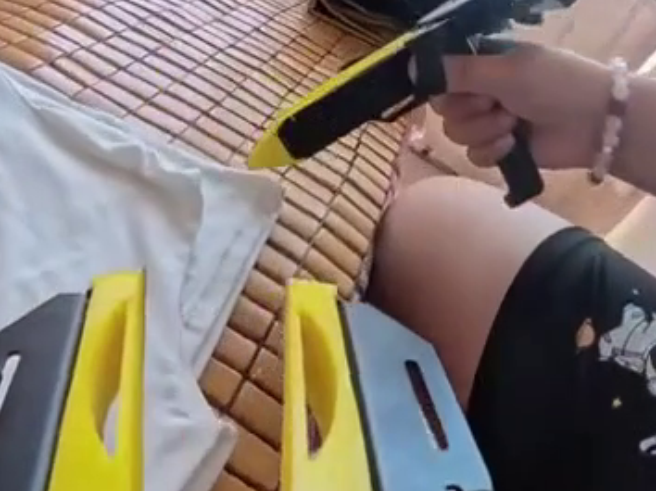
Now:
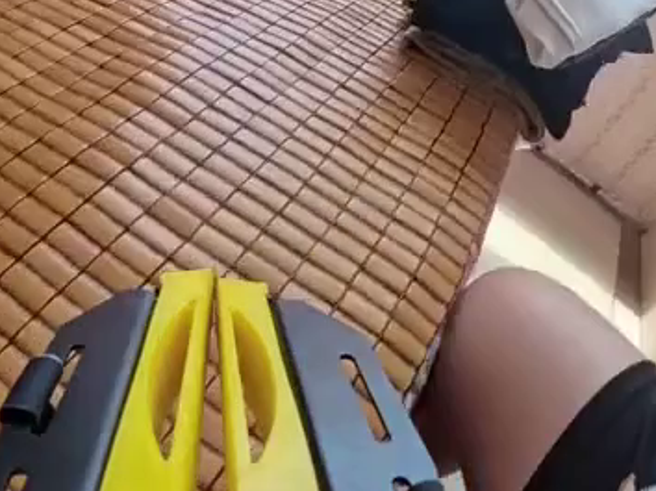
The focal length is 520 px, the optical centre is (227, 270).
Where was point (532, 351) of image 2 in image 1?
[473, 235]
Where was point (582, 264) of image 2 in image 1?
hidden
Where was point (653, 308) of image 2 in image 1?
hidden
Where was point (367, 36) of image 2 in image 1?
out of view
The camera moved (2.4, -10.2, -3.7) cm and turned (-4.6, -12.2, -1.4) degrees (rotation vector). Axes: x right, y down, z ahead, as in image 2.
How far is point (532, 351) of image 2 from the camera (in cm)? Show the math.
Match in image 1: (473, 235)
Lens distortion: too large to triangulate
Depth ≈ 33.1 cm
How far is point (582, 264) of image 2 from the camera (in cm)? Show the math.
Match in image 1: hidden, so can't triangulate
Depth ≈ 126.0 cm
